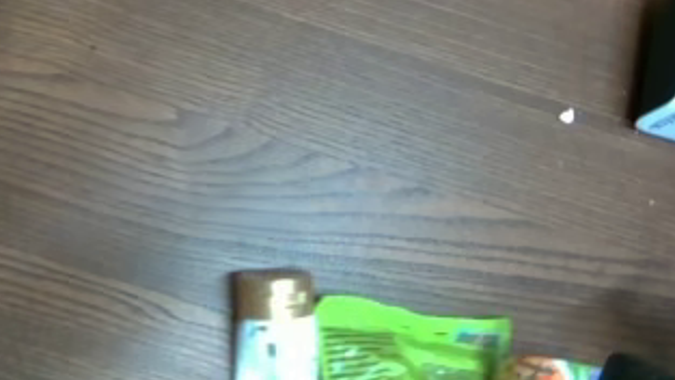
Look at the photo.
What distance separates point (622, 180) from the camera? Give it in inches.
Roughly 22.2 in.
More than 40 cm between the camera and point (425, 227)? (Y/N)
Y.
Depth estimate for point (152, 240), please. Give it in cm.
Roughly 45.9 cm.
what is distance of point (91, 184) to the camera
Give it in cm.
Roughly 45.1 cm.
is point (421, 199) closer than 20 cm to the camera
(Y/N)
N.
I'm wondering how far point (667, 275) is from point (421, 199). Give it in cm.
Roughly 19.4 cm.
